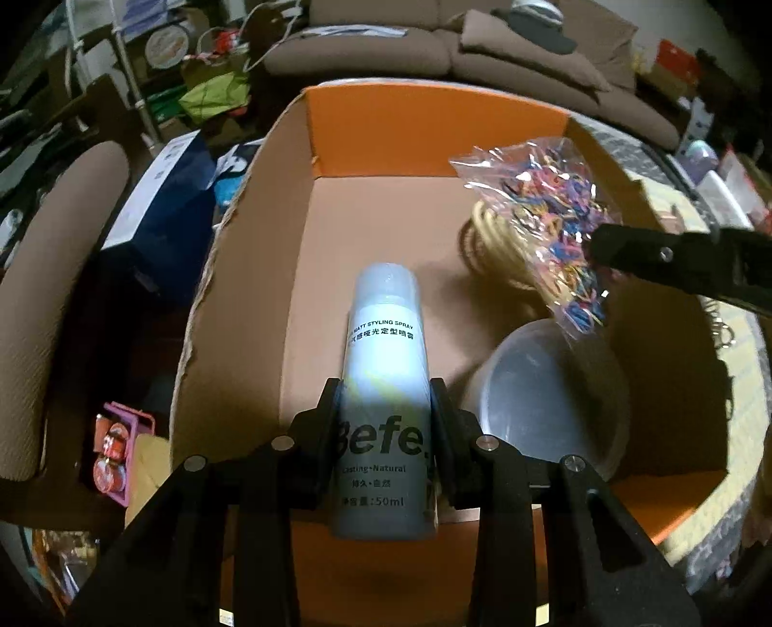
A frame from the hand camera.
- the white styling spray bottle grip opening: 0.03 m.
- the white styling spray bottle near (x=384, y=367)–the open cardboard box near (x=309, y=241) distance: 0.15 m.
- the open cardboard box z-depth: 0.22 m.
